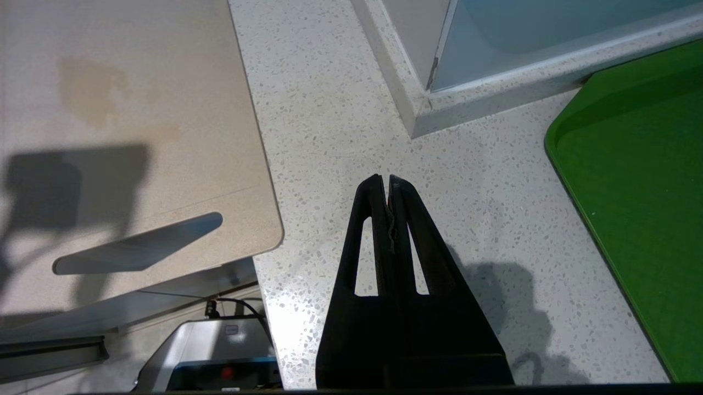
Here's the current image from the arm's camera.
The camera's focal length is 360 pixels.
Is the slot handle small enough across to fit a 0.065 m opening? (yes/no) yes
In this picture, how far from the camera is the slot handle? roughly 0.319 m
Could you tell me how long the slot handle is in the real world? roughly 0.139 m
